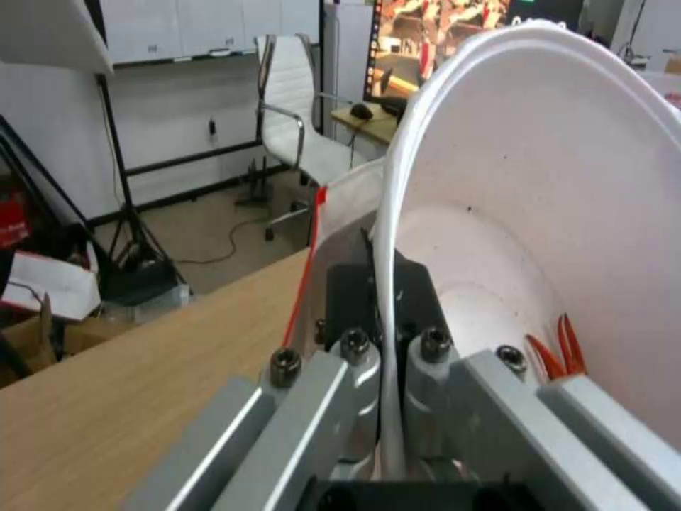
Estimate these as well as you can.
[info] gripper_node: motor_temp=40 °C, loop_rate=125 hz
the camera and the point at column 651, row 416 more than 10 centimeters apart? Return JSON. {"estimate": true}
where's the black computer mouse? it's on the desk in the back, next to the monitor.
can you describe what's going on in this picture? a metal gripper is closed around the rim of a big white bucket-like container that's tipped toward the camera. it's over a wooden table in what looks like an office or lab. the background has a chair, a whiteboard and a lit-up screen.
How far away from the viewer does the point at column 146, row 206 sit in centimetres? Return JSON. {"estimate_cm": 255}
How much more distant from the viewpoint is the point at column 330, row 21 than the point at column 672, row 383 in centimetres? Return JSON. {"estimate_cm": 274}
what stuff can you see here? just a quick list gripper, white container, table, office chair, whiteboard, monitor, mouse, cables
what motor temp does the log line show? the log line shows a motor temp of 40 °c.
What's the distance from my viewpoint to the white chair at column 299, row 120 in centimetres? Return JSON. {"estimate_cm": 188}
